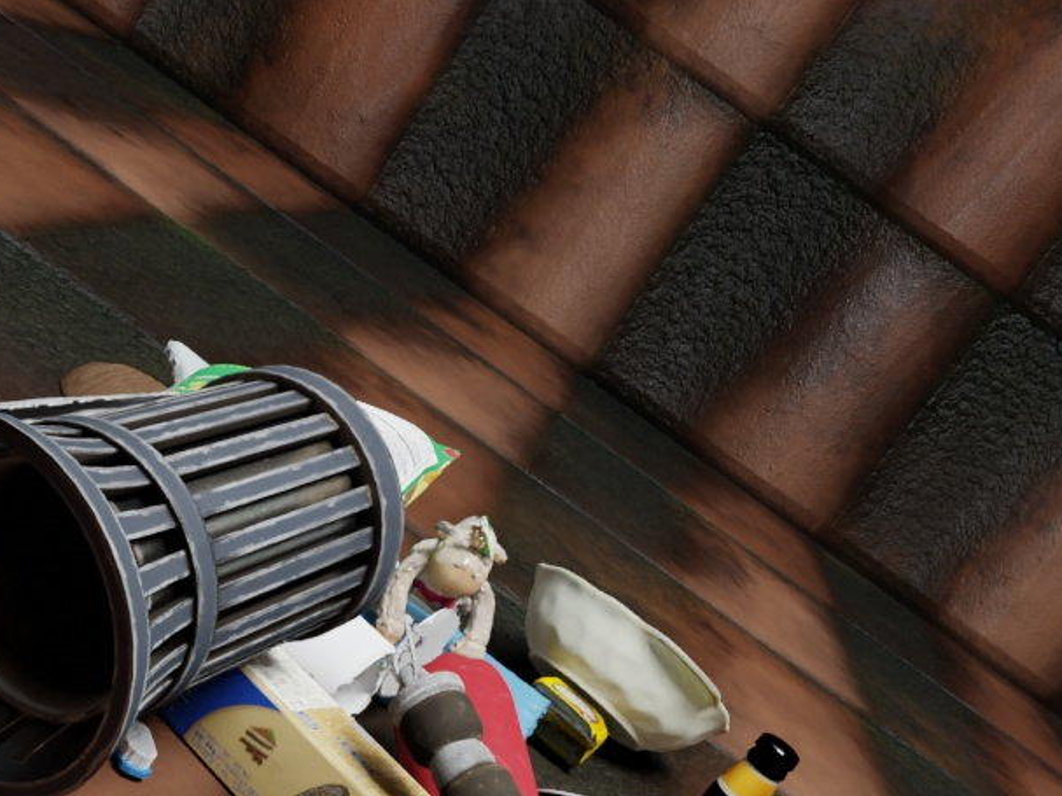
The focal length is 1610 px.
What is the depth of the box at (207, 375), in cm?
125.8
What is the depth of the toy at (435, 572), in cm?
102.2
